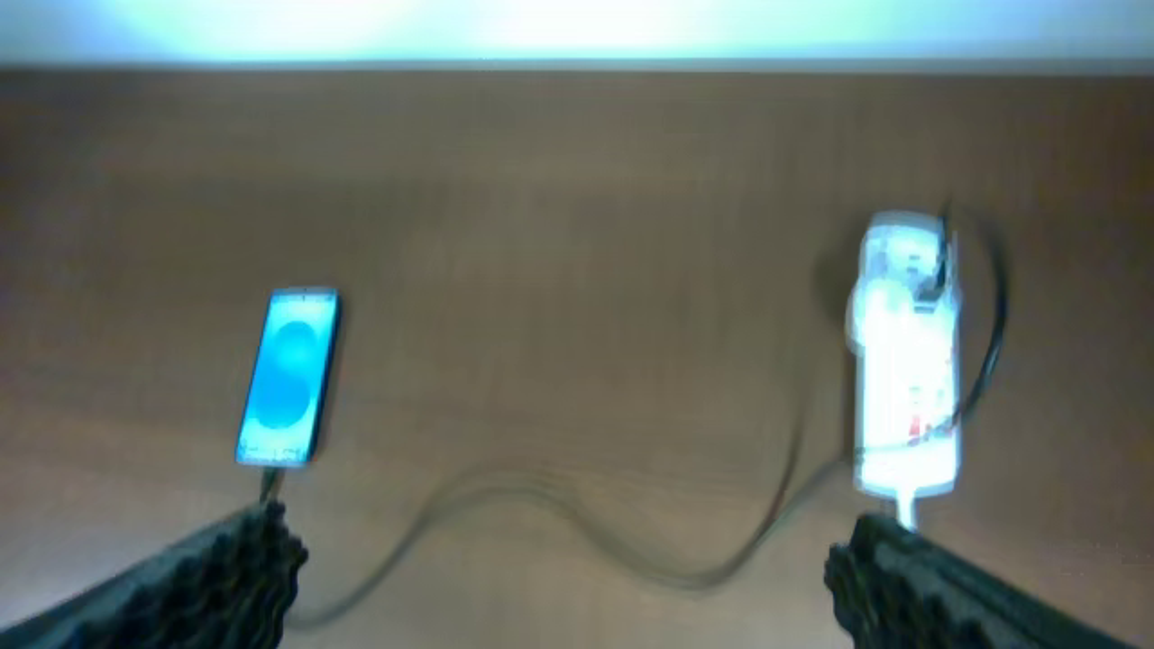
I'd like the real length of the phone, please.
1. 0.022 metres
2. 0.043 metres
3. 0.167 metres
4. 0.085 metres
3. 0.167 metres
